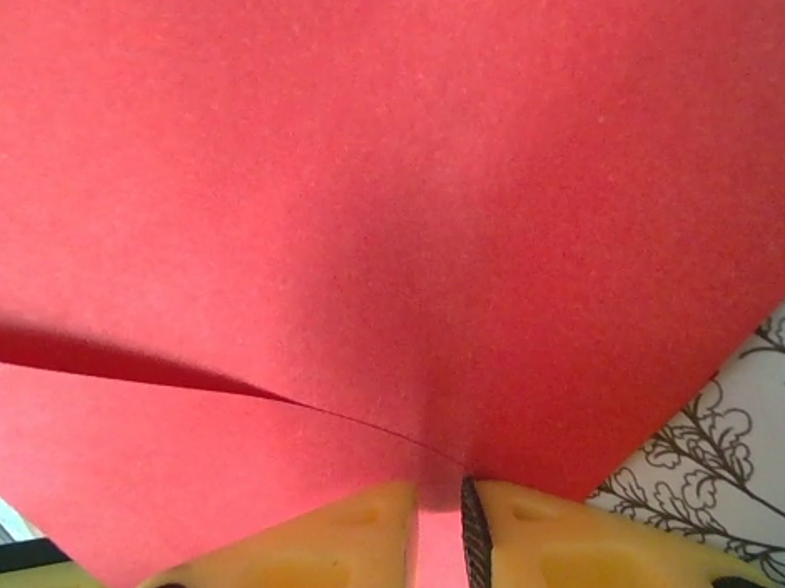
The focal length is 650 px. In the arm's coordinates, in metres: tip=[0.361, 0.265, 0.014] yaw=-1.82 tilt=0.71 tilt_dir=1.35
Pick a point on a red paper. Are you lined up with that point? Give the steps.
Red paper: pixel (448, 154)
Spot straight below the gripper: (449, 506)
Offset right in the image ≈ 0.004 m
Offset up in the image ≈ 0.054 m
Image right, in the arm's axes = (cos(yaw), sin(yaw)) = (cos(-1.82), sin(-1.82)) = (-0.247, -0.969)
Image up, in the arm's axes = (-sin(yaw), cos(yaw)) = (0.969, -0.247)
Move = offset right × image right + offset up × image up = 0.004 × (-0.247, -0.969) + 0.054 × (0.969, -0.247) = (0.051, -0.017) m
New position = tip + move = (0.361, 0.265) + (0.051, -0.017) = (0.412, 0.248) m
Distance to move = √(0.051² + (-0.017)²) = 0.054 m
Lined up (within 0.02 m)? 0.054 ≥ 0.02, so no
